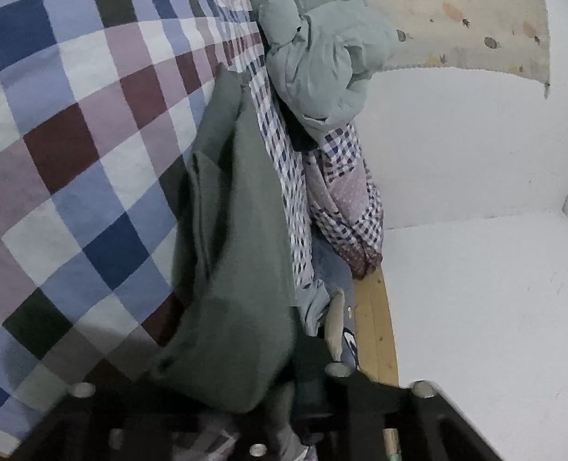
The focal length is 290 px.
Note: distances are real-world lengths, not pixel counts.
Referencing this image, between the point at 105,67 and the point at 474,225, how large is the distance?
2.225 metres

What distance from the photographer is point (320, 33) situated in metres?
0.499

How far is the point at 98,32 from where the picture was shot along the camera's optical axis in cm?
7.3

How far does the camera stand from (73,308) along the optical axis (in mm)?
89

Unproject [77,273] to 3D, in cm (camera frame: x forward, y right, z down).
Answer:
(8.8, -7.9, 1.6)

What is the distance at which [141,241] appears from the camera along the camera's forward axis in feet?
0.370

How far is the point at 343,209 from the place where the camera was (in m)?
1.167

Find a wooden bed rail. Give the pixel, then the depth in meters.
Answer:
(373, 329), 1.308 meters

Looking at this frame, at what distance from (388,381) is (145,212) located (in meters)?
1.314

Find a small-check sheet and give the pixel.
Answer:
(295,198)

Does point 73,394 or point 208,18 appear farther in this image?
point 208,18

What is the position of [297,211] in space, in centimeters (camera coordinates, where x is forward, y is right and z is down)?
(77.3, 3.7, -5.1)

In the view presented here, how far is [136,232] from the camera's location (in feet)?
0.360

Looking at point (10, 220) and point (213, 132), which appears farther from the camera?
point (213, 132)

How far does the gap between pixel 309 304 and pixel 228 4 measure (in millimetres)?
660

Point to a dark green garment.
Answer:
(229,272)

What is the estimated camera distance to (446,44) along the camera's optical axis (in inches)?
41.10

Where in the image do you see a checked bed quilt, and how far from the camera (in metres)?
(40, 143), 0.065 metres

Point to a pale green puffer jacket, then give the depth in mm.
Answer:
(313,41), 496 mm

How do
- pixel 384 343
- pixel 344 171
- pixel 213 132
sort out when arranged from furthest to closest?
pixel 384 343 → pixel 344 171 → pixel 213 132

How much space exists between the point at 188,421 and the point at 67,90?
11.6 cm

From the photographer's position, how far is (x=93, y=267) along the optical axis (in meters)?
0.094
